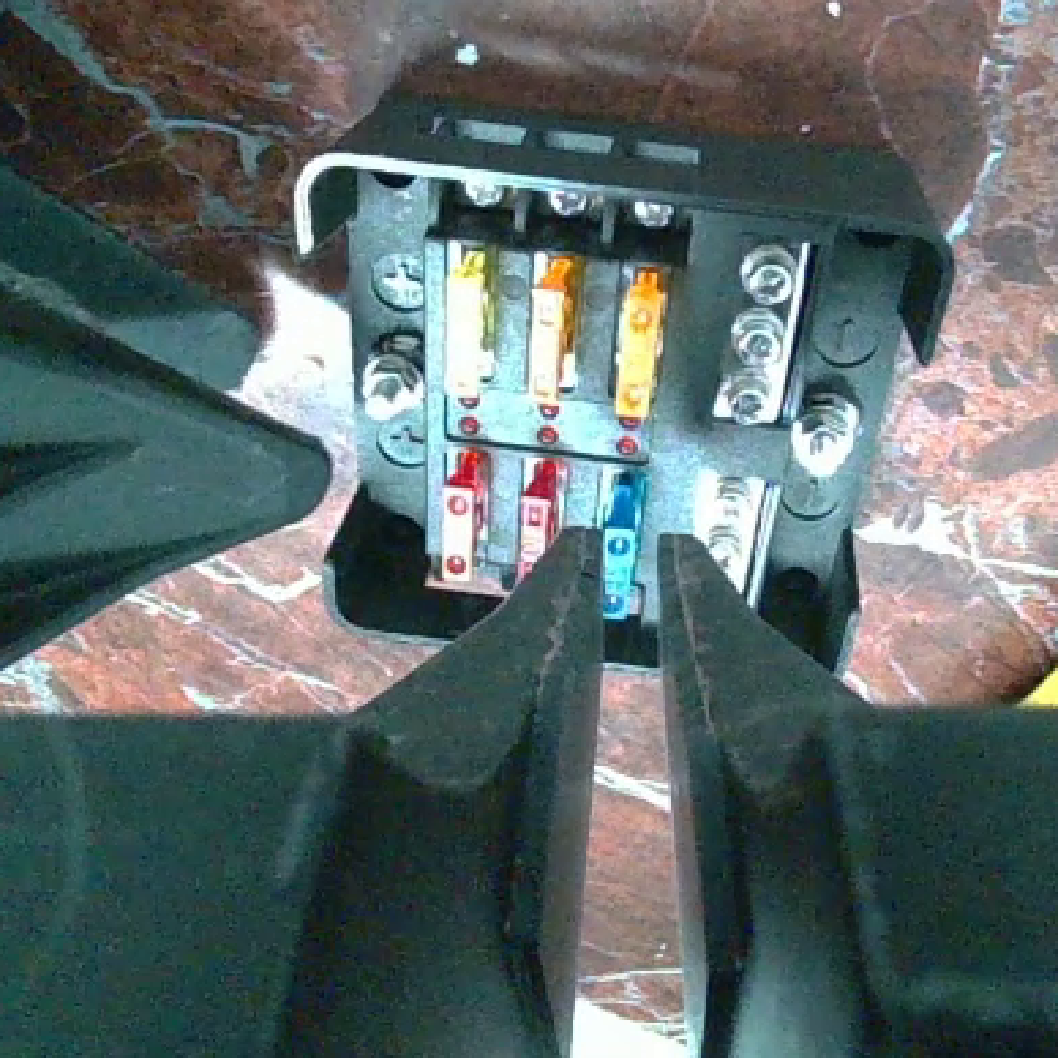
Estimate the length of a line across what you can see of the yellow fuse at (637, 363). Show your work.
Physical size ≈ 2.2 cm
Endpoints: (632, 415), (646, 271)
Size in pixels = √((646 - 632)² + (415 - 271)²) = 145 px
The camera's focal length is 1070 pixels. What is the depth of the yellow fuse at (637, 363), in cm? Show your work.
Depth = focal length · physical size / size in pixels = 1070 · 2.2 / 145 = 16.2 cm
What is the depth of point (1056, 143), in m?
0.161
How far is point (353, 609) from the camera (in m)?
0.170
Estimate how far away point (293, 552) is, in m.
0.217
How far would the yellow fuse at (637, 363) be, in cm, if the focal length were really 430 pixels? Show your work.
Depth = focal length · physical size / size in pixels = 430 · 2.2 / 145 = 6.5 cm
